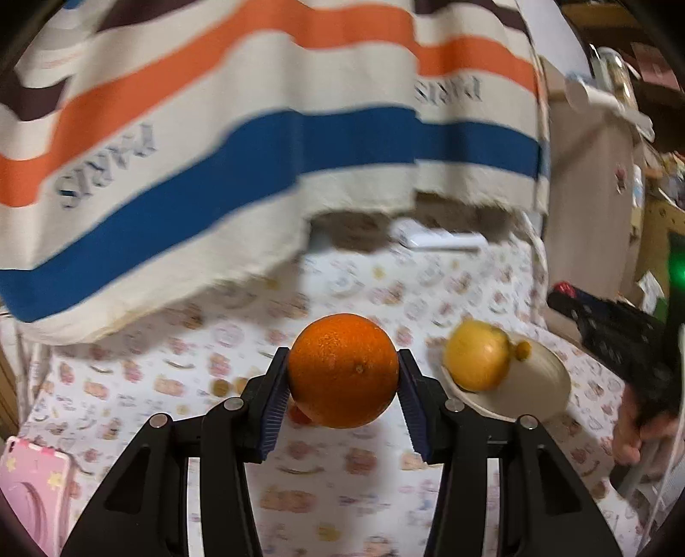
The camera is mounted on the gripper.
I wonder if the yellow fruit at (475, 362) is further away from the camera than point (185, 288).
yes

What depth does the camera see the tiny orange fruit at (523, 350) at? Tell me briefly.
0.311 metres or so.

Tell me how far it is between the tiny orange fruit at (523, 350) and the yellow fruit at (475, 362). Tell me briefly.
I'd say 0.139 metres.

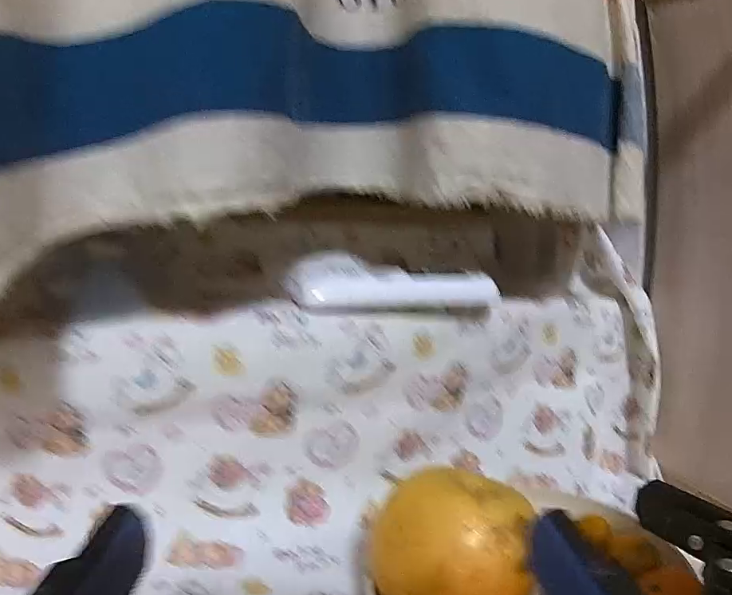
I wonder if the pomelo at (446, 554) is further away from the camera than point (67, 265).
no

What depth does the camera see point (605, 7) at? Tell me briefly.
0.288 metres or so.

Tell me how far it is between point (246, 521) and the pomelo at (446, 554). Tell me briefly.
I'd say 0.157 metres.

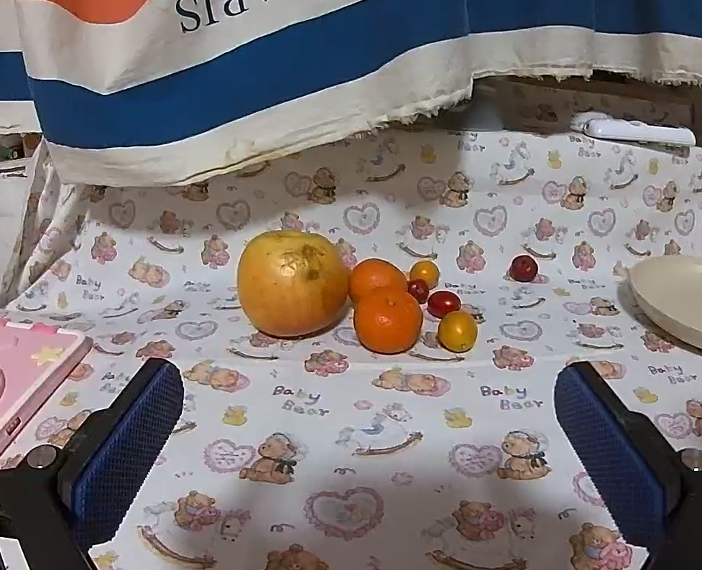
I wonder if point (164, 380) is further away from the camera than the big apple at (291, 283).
no

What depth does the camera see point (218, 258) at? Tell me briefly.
0.441 metres or so.

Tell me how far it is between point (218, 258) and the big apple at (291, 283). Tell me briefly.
I'd say 0.166 metres.

